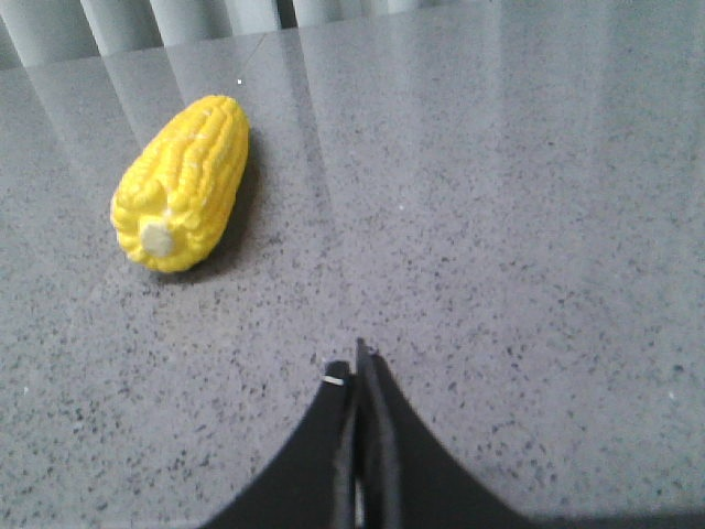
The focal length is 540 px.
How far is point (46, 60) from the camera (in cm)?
73.8
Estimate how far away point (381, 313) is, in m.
0.216
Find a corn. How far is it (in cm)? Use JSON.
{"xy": [181, 181], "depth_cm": 23.6}
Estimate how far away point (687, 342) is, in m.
0.182
